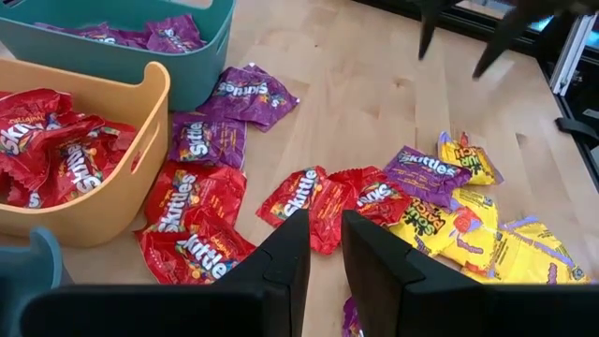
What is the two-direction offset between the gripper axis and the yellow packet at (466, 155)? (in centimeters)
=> Right 16.6 centimeters, then down 3.9 centimeters
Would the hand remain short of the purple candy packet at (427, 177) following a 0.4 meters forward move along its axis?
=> No
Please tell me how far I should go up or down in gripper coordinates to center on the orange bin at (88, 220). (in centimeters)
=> Down 3.3 centimeters
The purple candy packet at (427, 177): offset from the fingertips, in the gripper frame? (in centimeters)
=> Right 11.3 centimeters, then down 5.2 centimeters, then forward 18.4 centimeters
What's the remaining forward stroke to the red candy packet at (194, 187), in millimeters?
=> 137 millimeters
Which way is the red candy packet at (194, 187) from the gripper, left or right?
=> Left
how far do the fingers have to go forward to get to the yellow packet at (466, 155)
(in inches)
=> 8.4 inches
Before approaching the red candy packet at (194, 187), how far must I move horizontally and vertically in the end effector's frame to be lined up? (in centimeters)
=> Left 10.1 centimeters, then down 4.4 centimeters
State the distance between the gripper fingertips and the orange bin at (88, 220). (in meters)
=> 0.155 meters
